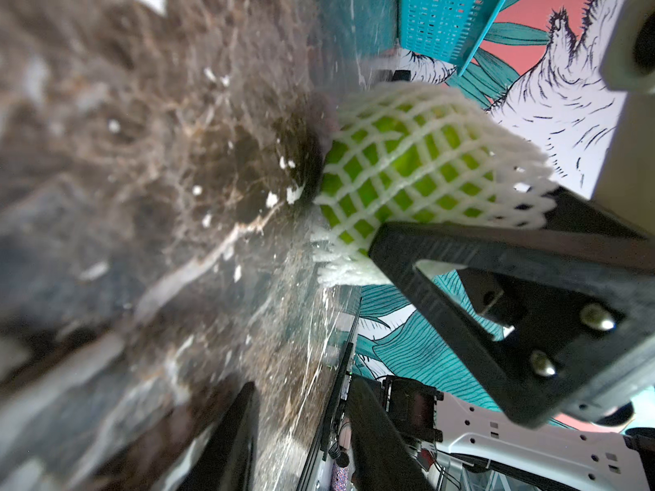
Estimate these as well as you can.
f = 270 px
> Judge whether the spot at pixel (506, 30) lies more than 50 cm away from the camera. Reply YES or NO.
YES
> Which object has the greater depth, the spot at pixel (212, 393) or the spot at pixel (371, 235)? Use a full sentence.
Checking the spot at pixel (212, 393) against the spot at pixel (371, 235), the farther from the camera turns out to be the spot at pixel (371, 235).
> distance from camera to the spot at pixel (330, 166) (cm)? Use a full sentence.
The camera is separated from the spot at pixel (330, 166) by 10.9 cm.
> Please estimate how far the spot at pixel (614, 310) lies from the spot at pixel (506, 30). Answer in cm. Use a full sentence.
A string stretched from the spot at pixel (614, 310) to the spot at pixel (506, 30) would measure 75.3 cm.
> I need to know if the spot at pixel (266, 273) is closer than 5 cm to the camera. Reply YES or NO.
NO
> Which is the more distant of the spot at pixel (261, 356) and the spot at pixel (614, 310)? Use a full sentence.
Checking the spot at pixel (261, 356) against the spot at pixel (614, 310), the farther from the camera turns out to be the spot at pixel (261, 356).
